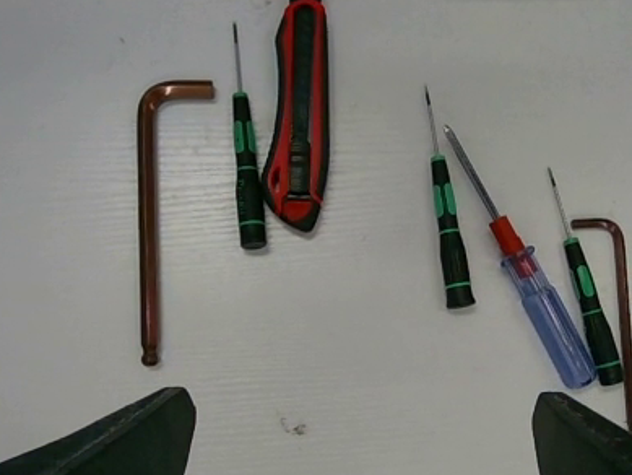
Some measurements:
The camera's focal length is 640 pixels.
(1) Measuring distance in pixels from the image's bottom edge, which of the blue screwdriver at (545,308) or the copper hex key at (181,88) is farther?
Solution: the copper hex key
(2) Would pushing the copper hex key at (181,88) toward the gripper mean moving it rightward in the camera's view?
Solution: yes
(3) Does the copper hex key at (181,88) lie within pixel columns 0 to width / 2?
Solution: yes
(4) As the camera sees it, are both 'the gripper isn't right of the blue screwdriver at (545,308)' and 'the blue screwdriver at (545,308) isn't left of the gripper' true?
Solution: yes
